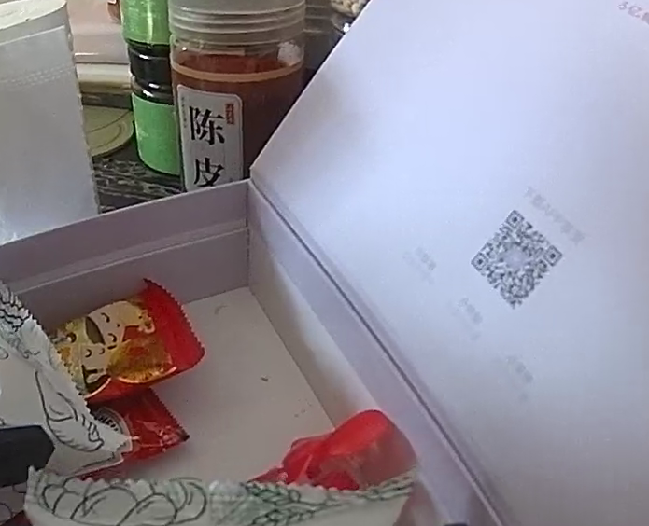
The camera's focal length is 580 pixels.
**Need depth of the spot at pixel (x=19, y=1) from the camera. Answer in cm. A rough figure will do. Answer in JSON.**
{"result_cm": 20}

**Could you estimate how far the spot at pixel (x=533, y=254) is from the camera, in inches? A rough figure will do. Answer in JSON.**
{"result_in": 5}

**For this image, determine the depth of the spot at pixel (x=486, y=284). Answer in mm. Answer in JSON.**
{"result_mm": 146}

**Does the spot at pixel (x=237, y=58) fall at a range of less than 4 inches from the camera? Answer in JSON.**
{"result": false}

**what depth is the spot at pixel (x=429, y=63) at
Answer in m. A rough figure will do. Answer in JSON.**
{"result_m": 0.17}

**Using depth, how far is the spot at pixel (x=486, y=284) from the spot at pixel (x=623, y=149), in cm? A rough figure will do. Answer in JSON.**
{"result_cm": 5}

